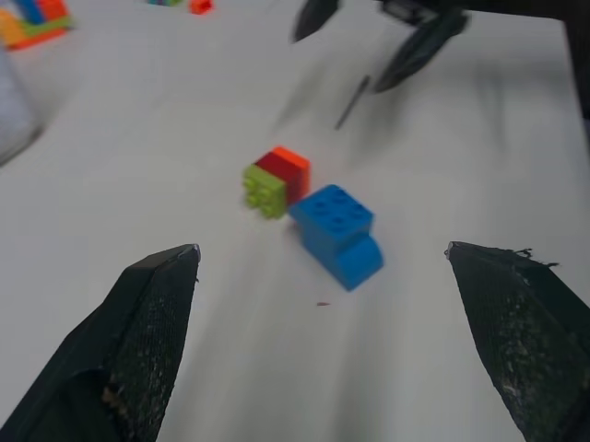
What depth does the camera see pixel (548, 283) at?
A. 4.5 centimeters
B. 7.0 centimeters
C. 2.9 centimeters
B. 7.0 centimeters
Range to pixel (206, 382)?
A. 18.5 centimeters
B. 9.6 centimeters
A. 18.5 centimeters
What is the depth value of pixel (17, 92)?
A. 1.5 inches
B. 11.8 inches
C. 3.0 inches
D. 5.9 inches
B. 11.8 inches
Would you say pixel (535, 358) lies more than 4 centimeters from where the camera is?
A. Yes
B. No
A. Yes
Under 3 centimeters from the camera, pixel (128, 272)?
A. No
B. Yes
A. No
